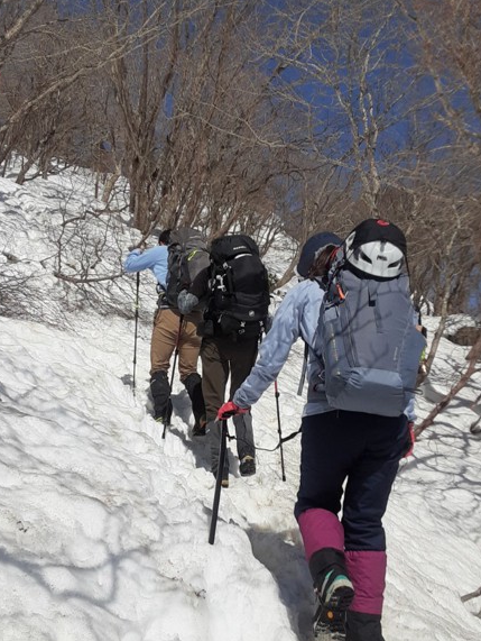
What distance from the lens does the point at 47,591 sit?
6.82 ft

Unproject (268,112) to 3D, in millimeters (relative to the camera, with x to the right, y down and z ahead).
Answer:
(574, -4350, 11108)

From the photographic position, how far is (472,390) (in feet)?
40.2

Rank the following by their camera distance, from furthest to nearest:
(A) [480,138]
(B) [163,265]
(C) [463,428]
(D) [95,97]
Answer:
(D) [95,97] → (C) [463,428] → (A) [480,138] → (B) [163,265]

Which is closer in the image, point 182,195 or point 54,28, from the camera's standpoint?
point 54,28

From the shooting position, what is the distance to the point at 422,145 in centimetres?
866

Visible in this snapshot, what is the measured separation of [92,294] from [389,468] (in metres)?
5.92

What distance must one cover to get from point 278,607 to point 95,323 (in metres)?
4.91

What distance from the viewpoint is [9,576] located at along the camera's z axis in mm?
2054

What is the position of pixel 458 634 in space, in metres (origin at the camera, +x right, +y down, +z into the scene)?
(1.20, 1.74, 2.95)

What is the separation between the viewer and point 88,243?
891 centimetres

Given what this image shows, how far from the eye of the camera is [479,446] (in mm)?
9647

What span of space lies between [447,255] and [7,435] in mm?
7195

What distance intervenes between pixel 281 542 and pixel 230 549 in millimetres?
696

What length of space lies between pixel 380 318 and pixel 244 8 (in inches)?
391

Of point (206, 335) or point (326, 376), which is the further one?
point (206, 335)

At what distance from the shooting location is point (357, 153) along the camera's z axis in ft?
27.4

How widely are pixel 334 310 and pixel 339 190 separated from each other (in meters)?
11.3

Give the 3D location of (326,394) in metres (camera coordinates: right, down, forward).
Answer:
(0.39, 0.34, 2.42)

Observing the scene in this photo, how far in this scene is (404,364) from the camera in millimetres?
2413

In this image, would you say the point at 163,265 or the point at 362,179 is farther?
the point at 362,179

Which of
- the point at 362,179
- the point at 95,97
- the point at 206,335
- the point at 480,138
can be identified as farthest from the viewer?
the point at 95,97

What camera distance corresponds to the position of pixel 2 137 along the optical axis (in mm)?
15522
